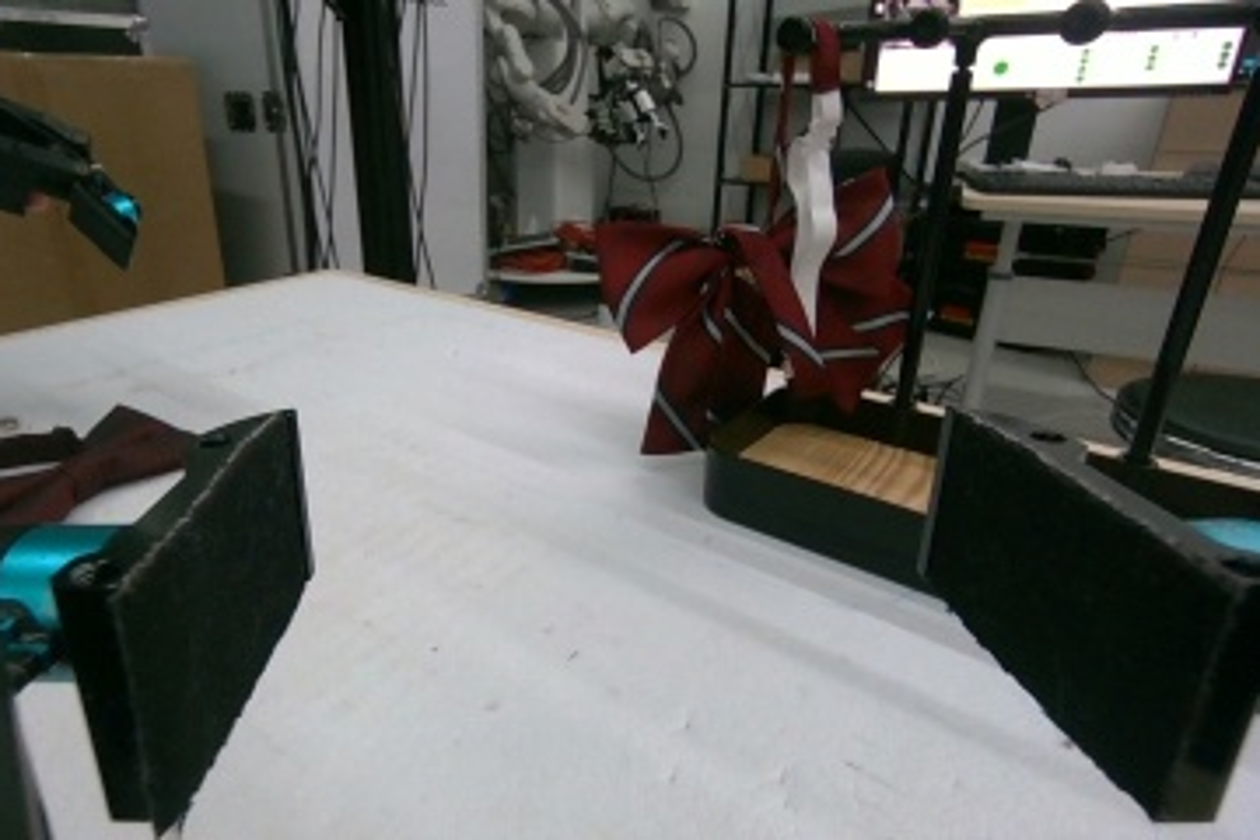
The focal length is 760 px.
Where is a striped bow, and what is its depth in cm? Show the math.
Location: (691, 285)
Endpoints: (627, 341), (905, 286)
Size in pixels = √((905 - 627)² + (341 - 286)²) = 283 px
Physical size ≈ 12.8 cm
Depth = focal length · physical size / size in pixels = 760 · 12.8 / 283 = 34.4 cm
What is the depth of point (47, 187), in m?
0.356
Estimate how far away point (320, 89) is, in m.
1.475
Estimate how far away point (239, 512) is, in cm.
7.9
